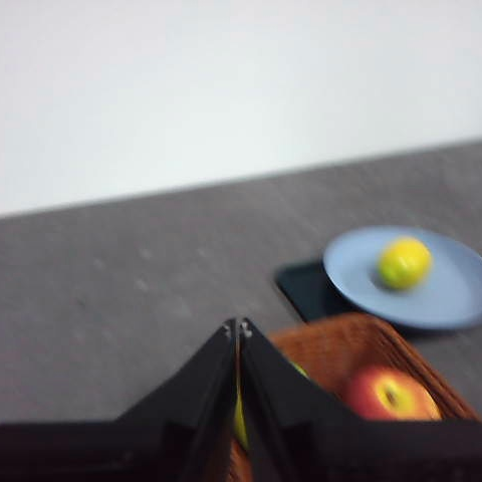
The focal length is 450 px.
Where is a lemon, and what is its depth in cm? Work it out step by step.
Position in the image: (405, 261)
Edge pixels: (384, 283), (423, 245)
Size in the image = √((423 - 384)² + (283 - 245)²) = 54 px
True size ≈ 6.5 cm
Distance = focal length × true size / size in the image = 450 × 6.5 / 54 = 54.2 cm
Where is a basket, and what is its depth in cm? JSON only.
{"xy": [330, 345], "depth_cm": 43.3}
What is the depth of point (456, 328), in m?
0.515
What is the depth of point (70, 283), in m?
0.598
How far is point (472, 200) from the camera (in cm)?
77.9
